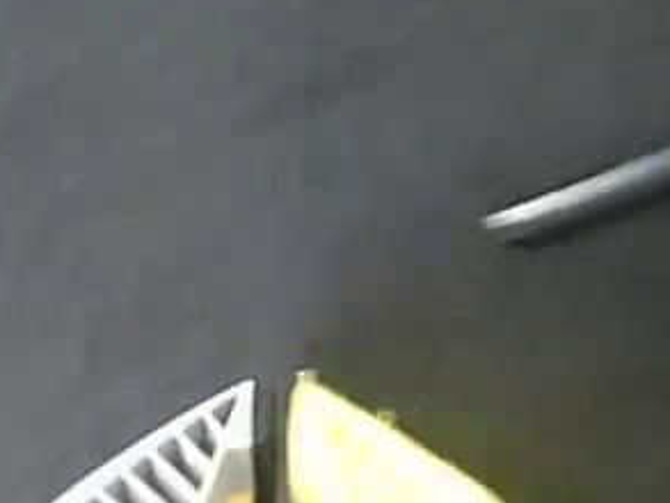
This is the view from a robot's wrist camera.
Operator: What's the range from the camera to the surface at x=78, y=426, in inches? Tell me briefly.
Robot: Approximately 5.7 inches.
Operator: depth of the surface at x=56, y=472
Measure in inches. Answer in a sentence.
Robot: The depth is 5.7 inches.
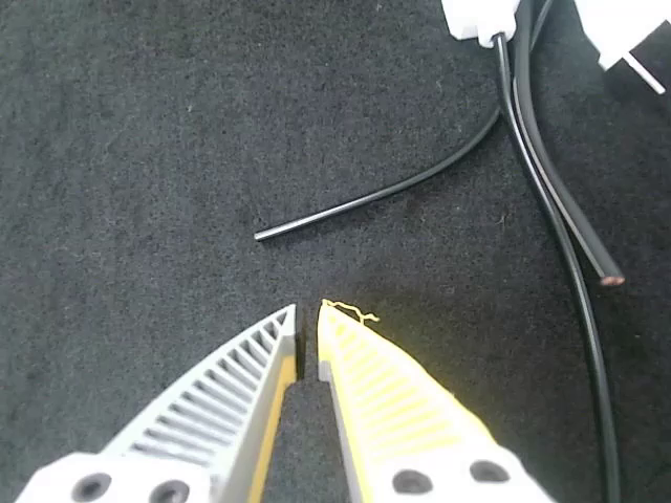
Operator: What's the range from the camera to the surface at x=631, y=336, in inches? Tell me briefly.
Robot: Approximately 5.2 inches.
Operator: depth of the surface at x=461, y=80
Measure in inches. Answer in a sentence.
Robot: The depth is 6.0 inches.
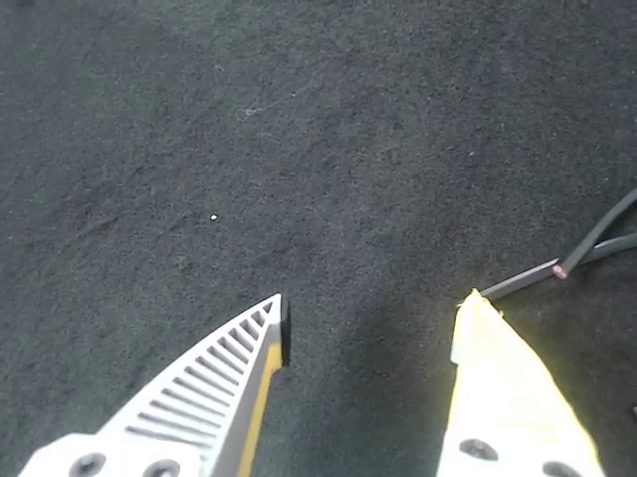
Operator: What's the range from the camera to the surface at x=72, y=173, in inches? Tell me briefly.
Robot: Approximately 7.9 inches.
Operator: depth of the surface at x=508, y=157
Measure in inches. Answer in a sentence.
Robot: The depth is 6.9 inches.
